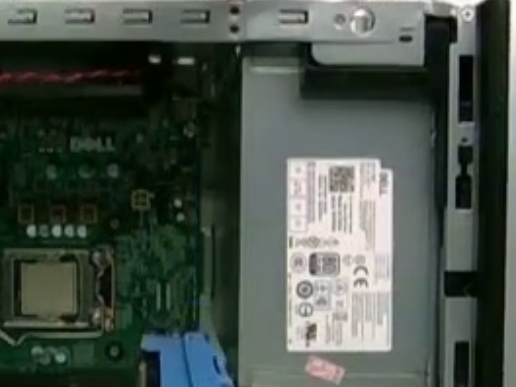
How far does the camera sit from the white sticker at (337, 196)? Answer in a sentence. The depth at the white sticker at (337, 196) is 0.310 m.
Width of the white sticker at (337, 196) greater than 0.024 m? Return a boolean. True
Next: overall length of the white sticker at (337, 196). Answer in a sentence. Based on the photo, the length of the white sticker at (337, 196) is estimated at 0.077 m.
